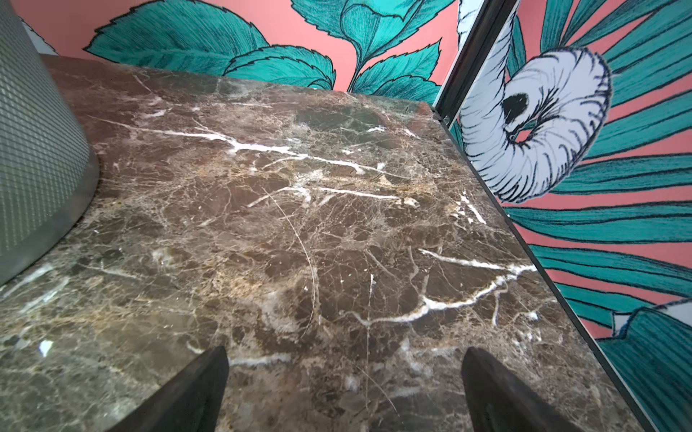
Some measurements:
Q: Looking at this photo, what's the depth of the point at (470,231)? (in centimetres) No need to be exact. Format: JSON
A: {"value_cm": 24}
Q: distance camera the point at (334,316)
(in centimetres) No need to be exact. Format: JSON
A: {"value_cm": 17}
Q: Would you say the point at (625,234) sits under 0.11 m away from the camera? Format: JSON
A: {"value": false}
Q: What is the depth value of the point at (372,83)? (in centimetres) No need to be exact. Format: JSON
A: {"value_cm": 41}
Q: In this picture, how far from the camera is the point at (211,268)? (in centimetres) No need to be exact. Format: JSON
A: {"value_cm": 17}
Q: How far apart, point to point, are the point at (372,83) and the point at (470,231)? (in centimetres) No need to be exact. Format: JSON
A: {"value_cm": 30}
